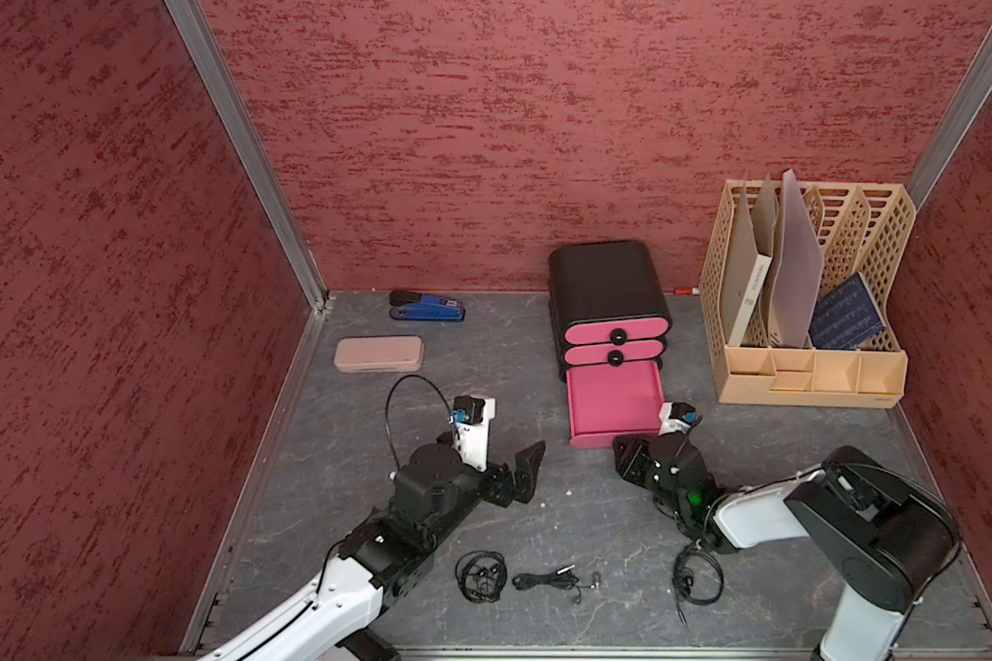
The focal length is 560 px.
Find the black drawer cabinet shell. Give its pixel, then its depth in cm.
(609, 280), 104.8 cm
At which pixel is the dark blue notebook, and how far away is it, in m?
(852, 317), 1.031 m
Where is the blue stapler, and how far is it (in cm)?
(412, 306), 119.5 cm
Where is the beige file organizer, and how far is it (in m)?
(795, 278), 1.040 m
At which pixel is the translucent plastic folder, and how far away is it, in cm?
(796, 274), 104.9 cm
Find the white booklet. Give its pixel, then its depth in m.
(762, 266), 0.880 m
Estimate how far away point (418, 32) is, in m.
0.84
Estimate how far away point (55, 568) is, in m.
0.62
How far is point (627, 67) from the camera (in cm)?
88.1
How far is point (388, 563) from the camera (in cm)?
57.8
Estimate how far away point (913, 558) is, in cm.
48.5
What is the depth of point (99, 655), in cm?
67.9
